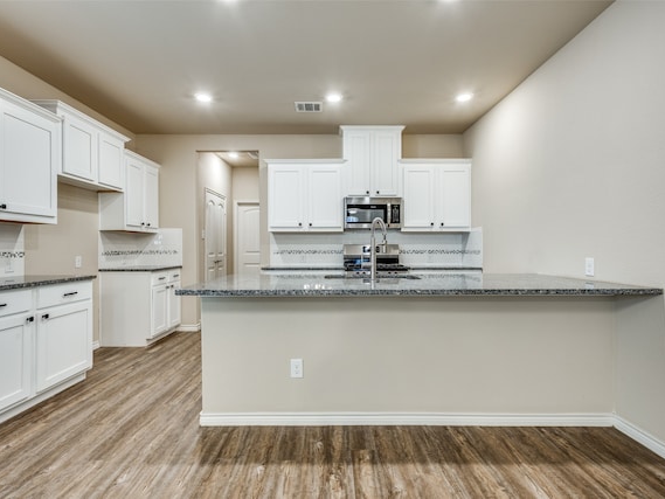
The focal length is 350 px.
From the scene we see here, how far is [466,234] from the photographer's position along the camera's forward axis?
15.7ft

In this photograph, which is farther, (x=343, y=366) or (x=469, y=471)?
(x=343, y=366)

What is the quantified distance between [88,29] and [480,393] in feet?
12.3

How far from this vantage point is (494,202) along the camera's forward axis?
395 centimetres

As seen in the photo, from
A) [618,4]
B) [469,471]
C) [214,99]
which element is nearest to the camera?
[469,471]

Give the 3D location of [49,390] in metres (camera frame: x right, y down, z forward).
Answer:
(-2.19, 1.10, 2.70)

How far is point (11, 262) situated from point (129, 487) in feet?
7.63

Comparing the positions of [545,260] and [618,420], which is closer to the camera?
[618,420]

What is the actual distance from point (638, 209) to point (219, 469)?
280 centimetres

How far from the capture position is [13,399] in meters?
2.34

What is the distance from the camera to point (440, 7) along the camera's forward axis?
2.30m

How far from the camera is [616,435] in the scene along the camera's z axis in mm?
2168

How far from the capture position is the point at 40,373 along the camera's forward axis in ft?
8.38

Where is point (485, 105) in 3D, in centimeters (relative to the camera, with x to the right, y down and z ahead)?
(172, -162, 394)

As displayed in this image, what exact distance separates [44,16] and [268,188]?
2.59m

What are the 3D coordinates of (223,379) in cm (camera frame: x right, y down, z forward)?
(-72, 86, 231)

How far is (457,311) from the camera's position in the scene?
230 cm

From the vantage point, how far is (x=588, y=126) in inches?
97.9

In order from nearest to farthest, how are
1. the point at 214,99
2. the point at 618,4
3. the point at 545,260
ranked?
1. the point at 618,4
2. the point at 545,260
3. the point at 214,99

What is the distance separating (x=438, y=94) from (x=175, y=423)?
12.2 feet

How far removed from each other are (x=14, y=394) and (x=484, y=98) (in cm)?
479

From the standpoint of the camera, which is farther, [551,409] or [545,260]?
[545,260]

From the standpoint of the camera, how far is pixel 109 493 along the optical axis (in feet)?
5.47
